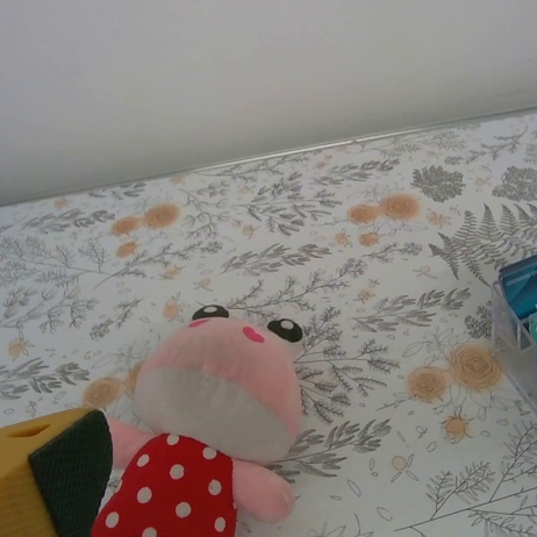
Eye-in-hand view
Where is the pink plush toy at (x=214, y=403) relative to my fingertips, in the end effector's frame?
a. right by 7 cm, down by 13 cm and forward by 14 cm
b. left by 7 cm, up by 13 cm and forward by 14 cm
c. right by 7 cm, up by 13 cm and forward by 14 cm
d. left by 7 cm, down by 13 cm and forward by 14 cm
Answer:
d
